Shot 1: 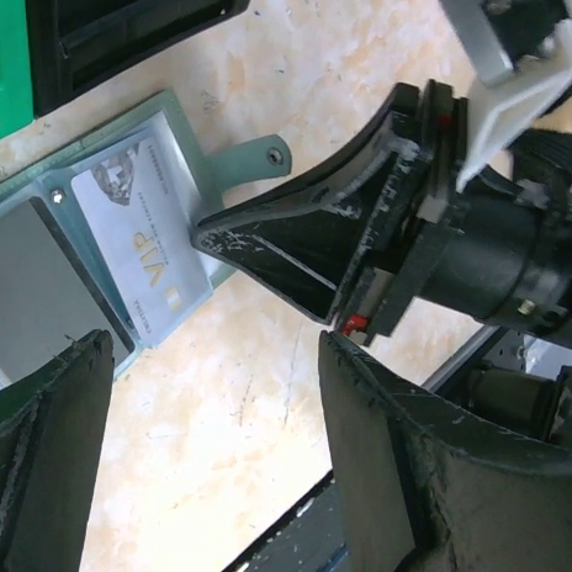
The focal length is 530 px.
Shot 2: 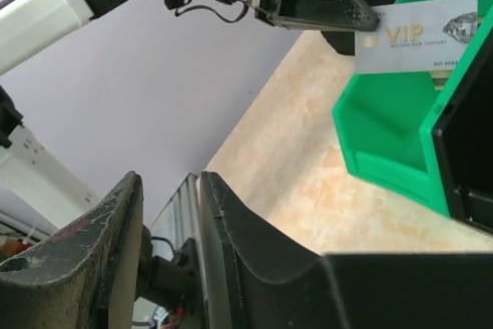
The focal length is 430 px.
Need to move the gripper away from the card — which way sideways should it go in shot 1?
right

